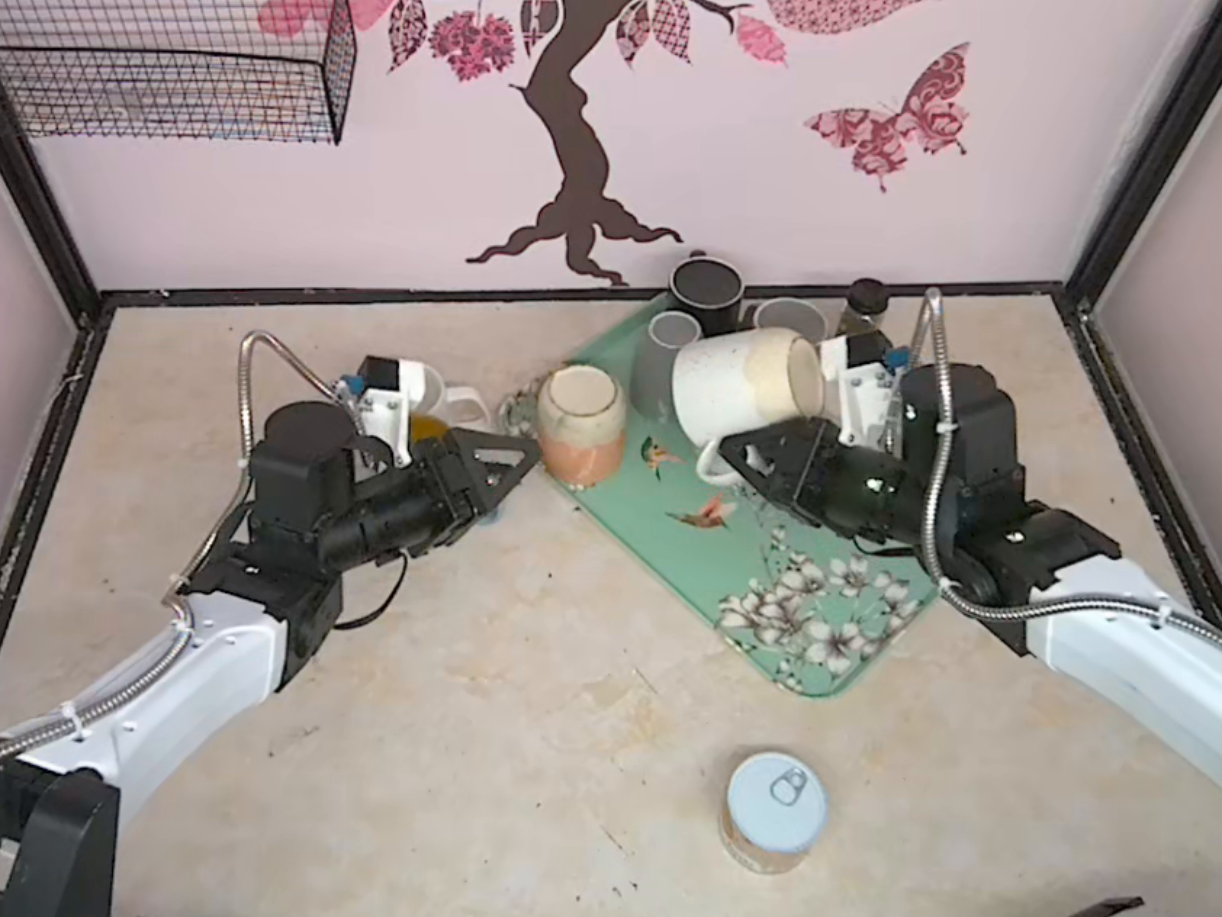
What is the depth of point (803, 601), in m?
0.981
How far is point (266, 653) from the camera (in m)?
0.608
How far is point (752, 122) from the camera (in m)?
1.124
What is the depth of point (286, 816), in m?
0.870
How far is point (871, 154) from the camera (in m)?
1.166
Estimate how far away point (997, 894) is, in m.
0.823
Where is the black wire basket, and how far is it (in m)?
(68, 6), 0.950 m
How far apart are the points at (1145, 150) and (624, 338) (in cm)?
58.6
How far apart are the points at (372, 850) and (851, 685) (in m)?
0.432
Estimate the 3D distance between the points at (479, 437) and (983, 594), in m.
0.351
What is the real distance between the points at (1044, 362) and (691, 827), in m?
0.675
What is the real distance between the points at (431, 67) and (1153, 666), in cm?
81.6
